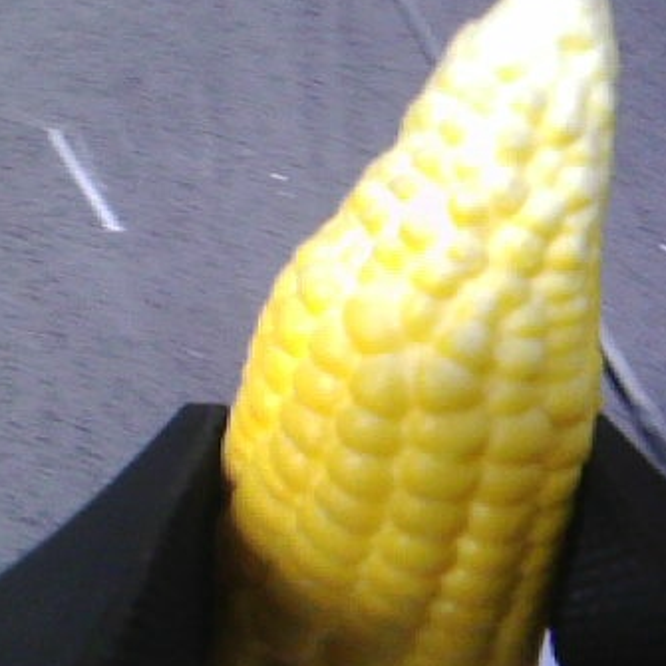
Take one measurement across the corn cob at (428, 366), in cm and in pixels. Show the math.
Real span ≈ 3.6 cm
Opposite edges: (258, 326), (597, 406)
Span in the image = √((597 − 258)² + (406 − 326)²) = 348 px
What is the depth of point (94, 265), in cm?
48.3
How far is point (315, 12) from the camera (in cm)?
56.6
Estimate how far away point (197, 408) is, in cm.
11.3
